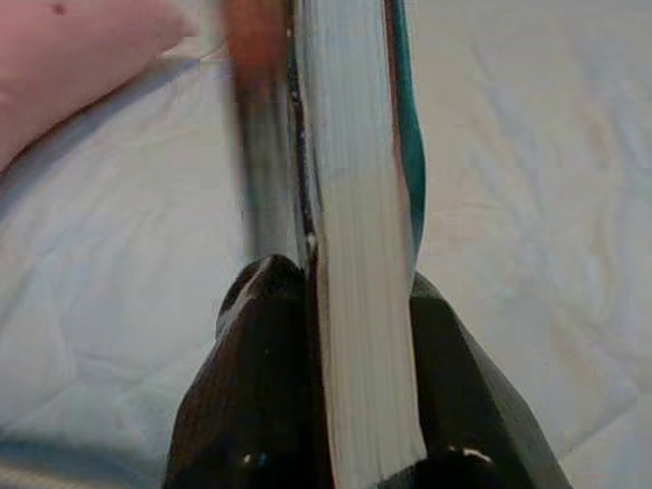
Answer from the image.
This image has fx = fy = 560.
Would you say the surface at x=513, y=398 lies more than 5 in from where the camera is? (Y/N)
N

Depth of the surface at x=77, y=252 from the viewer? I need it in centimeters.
~35.1 cm

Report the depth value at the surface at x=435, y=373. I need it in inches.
~2.5 in

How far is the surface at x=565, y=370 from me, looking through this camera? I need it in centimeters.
~29.3 cm

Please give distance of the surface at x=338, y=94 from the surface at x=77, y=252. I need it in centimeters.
~32.9 cm

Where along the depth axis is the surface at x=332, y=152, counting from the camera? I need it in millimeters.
~65 mm

